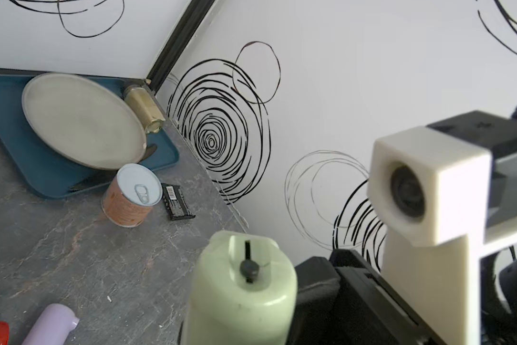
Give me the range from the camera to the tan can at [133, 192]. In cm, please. 48.6 cm.
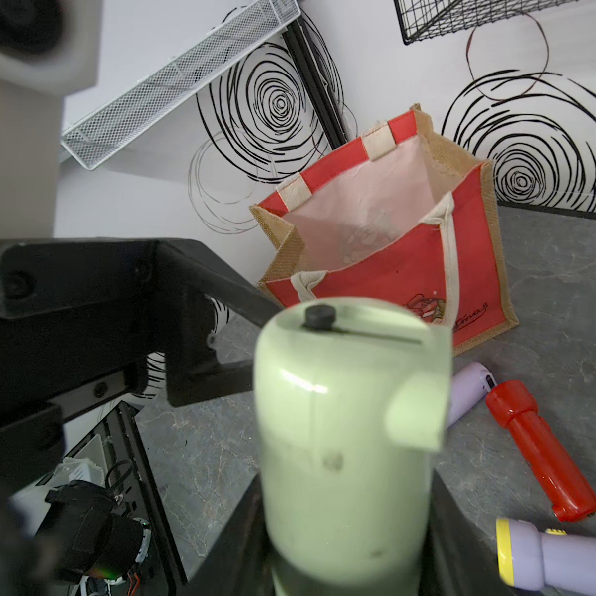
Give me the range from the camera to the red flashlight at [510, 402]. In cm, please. 34.8 cm.
